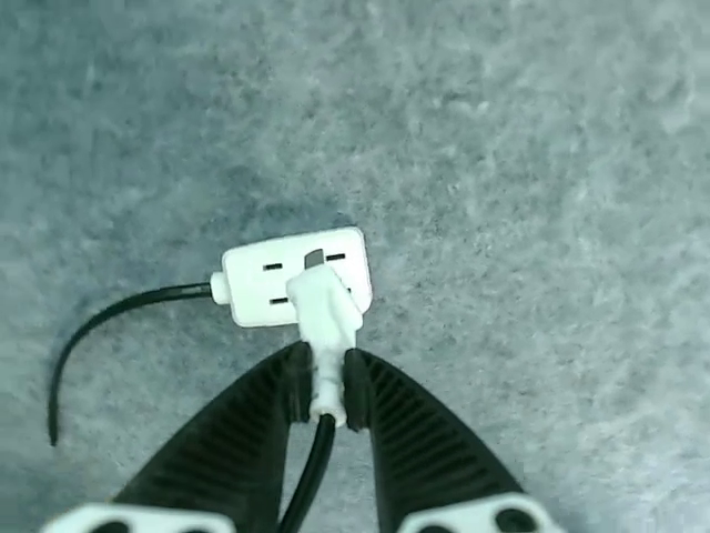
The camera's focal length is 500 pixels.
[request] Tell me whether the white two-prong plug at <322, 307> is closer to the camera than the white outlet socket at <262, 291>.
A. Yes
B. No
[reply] A. Yes
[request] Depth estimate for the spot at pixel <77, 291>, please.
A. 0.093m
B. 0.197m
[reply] B. 0.197m
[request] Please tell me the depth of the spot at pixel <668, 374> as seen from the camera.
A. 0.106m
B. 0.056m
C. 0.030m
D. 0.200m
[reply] D. 0.200m
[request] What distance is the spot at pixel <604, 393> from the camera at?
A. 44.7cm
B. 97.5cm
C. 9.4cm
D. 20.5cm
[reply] D. 20.5cm
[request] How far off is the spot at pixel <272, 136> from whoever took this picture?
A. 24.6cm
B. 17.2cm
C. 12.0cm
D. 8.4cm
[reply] B. 17.2cm
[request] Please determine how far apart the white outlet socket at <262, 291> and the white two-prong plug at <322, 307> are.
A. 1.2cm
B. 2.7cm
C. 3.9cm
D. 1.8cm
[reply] C. 3.9cm
